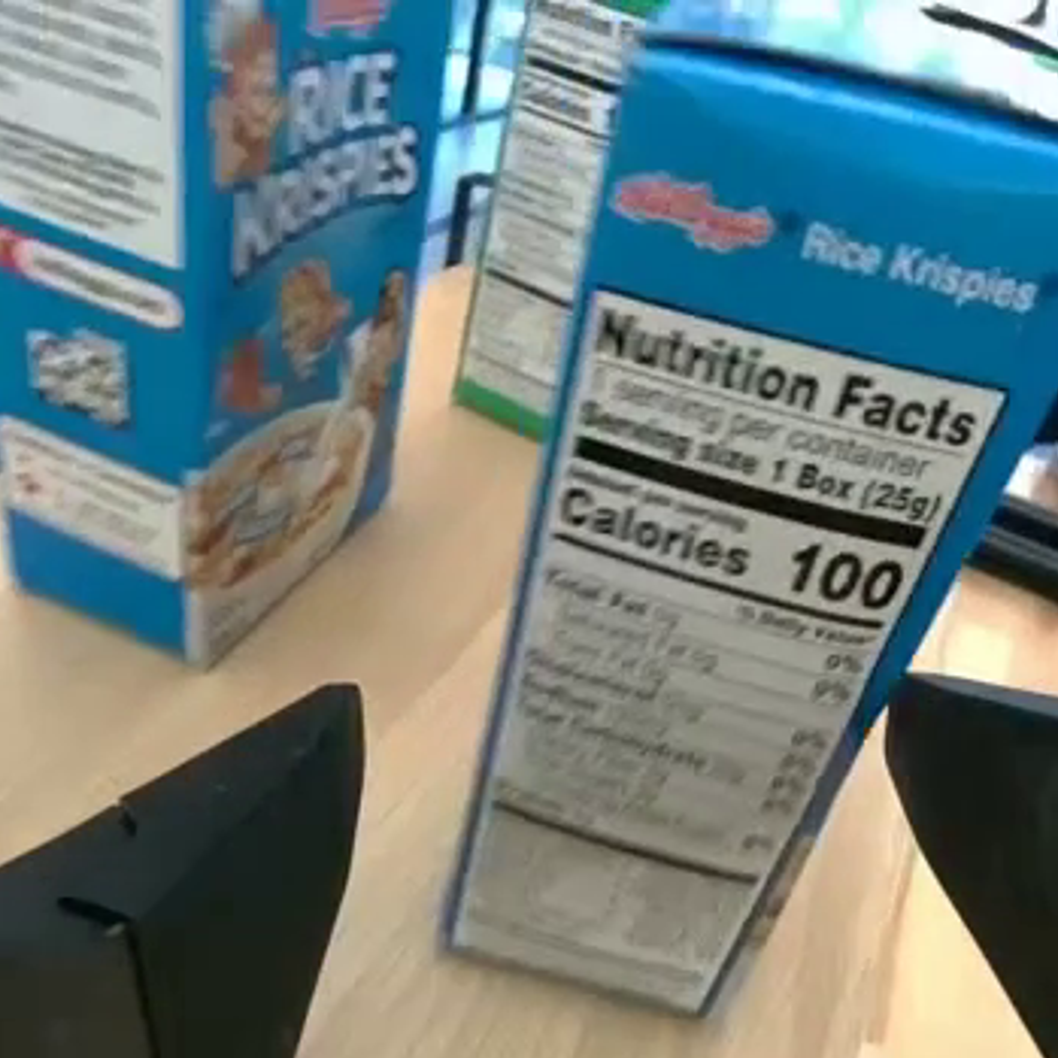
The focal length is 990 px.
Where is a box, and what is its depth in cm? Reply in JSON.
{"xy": [877, 201], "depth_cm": 7.7}
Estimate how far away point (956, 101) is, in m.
0.077
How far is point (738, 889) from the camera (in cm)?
12.2
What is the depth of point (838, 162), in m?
0.076
